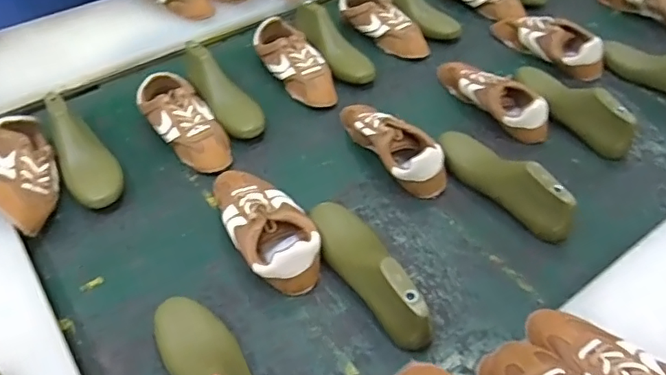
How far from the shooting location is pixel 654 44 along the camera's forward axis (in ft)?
4.05

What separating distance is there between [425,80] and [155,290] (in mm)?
637

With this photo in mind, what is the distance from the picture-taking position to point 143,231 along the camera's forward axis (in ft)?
2.68

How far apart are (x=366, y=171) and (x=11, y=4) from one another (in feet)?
2.88

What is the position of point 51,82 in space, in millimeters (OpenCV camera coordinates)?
(-527, -196, 1010)

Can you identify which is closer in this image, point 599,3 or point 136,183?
point 136,183

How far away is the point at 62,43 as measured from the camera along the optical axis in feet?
3.49

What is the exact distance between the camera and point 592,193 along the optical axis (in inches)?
34.34

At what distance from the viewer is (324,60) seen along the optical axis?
1.04m

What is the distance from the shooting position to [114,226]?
82.0 cm

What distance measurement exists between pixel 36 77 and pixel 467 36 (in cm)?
90.5

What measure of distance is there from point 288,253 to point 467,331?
0.836 feet

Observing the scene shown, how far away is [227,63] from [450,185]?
1.800 feet

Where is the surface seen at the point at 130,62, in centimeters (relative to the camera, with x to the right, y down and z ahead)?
(-39.2, -24.1, 104.0)

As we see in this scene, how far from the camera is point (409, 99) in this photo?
3.319ft

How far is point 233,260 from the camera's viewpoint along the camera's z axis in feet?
2.54

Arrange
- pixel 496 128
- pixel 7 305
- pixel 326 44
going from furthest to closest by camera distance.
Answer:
pixel 326 44 > pixel 496 128 > pixel 7 305

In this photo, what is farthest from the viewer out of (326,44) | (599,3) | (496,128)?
(599,3)

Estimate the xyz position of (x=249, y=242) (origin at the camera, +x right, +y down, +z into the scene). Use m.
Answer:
(-0.113, 0.074, 0.728)

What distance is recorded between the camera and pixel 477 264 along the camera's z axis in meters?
0.77

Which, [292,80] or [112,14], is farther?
[112,14]

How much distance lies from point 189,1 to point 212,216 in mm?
531

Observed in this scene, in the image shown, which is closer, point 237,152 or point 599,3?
point 237,152
